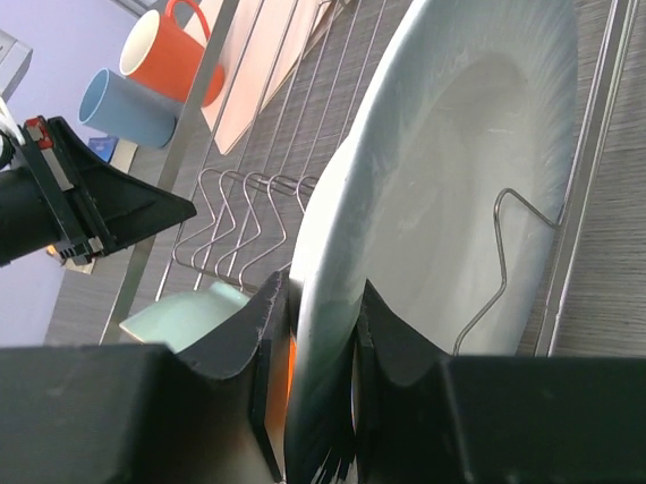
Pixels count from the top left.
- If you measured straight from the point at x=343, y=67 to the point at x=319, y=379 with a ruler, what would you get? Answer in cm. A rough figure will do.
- about 38 cm
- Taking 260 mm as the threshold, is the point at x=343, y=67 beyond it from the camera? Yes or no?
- yes
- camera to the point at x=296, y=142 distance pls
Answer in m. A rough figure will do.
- about 0.44 m
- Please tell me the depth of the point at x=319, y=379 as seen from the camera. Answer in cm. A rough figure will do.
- about 10 cm
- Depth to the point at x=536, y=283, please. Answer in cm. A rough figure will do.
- about 24 cm
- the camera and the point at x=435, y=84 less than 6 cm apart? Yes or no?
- no
